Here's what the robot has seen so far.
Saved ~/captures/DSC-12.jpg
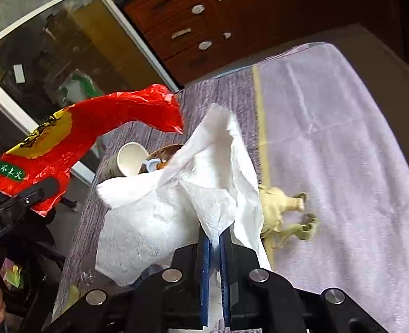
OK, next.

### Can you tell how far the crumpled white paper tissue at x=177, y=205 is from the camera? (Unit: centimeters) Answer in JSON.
{"answer_cm": 12.7}

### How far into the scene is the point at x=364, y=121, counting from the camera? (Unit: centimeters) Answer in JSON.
{"answer_cm": 27.5}

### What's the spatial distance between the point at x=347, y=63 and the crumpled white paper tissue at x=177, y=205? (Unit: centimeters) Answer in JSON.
{"answer_cm": 40.9}

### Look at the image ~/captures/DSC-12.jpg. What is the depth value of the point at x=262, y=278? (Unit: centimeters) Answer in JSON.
{"answer_cm": 7.6}

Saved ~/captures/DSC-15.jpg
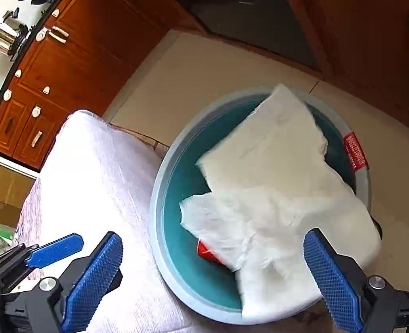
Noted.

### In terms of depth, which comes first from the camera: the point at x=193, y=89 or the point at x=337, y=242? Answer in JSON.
{"answer": "point at x=337, y=242"}

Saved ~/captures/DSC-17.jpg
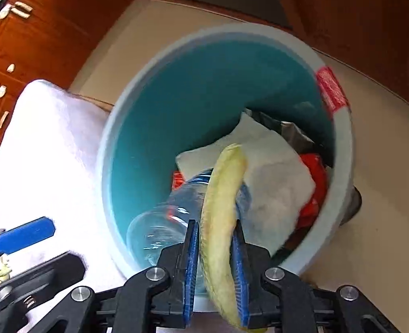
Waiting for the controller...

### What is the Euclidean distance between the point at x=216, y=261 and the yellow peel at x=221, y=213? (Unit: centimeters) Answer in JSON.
{"answer_cm": 2.2}

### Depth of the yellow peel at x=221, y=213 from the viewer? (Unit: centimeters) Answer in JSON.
{"answer_cm": 10.8}

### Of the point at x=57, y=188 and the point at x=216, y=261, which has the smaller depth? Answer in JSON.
{"answer": "point at x=216, y=261"}

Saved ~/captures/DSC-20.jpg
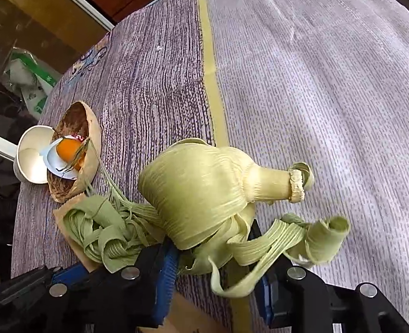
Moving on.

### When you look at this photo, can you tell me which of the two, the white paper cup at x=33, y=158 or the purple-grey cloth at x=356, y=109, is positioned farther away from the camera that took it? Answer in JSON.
{"answer": "white paper cup"}

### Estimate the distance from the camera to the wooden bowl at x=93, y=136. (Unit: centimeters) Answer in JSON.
{"answer_cm": 20.2}

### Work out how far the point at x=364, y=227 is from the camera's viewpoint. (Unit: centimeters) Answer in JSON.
{"answer_cm": 9.4}

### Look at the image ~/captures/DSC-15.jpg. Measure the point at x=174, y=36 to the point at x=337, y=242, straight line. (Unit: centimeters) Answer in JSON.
{"answer_cm": 145.4}

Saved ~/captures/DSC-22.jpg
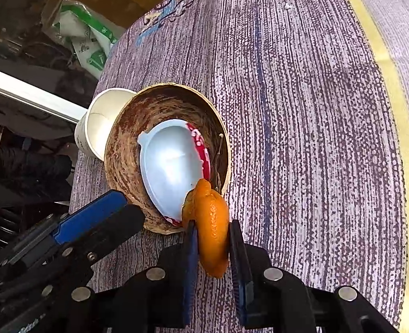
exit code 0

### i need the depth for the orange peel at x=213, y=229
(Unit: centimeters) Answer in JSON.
{"answer_cm": 10.8}

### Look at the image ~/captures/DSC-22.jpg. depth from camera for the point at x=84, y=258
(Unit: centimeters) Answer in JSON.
{"answer_cm": 10.7}

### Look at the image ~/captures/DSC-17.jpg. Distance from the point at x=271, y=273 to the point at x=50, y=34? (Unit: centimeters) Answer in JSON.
{"answer_cm": 146.0}

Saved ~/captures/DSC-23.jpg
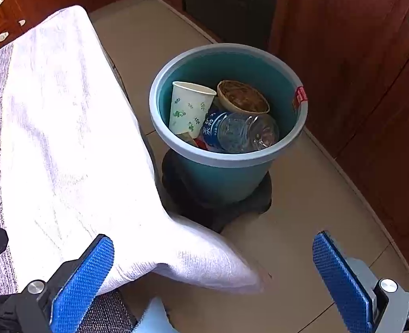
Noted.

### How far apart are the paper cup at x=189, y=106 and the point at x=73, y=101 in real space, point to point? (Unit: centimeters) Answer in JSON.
{"answer_cm": 17.2}

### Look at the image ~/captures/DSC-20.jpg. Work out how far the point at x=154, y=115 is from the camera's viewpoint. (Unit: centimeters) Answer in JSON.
{"answer_cm": 20.4}

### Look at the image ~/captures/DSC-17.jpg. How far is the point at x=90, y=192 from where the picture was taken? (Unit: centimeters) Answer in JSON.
{"answer_cm": 28.0}

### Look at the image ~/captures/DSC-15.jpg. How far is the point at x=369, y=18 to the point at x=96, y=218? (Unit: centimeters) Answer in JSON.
{"answer_cm": 47.7}

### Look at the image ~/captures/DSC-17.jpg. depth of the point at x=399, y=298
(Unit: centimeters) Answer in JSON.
{"answer_cm": 33.2}

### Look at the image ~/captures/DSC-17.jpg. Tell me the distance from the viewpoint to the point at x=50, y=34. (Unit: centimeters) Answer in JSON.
{"answer_cm": 98.7}

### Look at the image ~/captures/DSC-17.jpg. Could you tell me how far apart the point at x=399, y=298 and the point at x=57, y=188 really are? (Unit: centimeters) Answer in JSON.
{"answer_cm": 64.0}

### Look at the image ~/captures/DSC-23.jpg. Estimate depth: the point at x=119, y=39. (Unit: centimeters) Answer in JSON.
{"answer_cm": 108.3}

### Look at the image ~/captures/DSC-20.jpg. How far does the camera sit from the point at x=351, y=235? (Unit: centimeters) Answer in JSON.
{"answer_cm": 9.7}

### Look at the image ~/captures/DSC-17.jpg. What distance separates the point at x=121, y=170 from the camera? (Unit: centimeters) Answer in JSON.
{"answer_cm": 24.4}

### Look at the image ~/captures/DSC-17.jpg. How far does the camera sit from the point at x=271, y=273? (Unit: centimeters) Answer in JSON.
{"answer_cm": 7.5}

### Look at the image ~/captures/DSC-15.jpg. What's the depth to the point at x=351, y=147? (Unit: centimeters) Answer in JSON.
{"answer_cm": 16.4}

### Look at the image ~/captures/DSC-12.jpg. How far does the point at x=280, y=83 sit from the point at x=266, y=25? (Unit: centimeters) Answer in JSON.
{"answer_cm": 105.0}

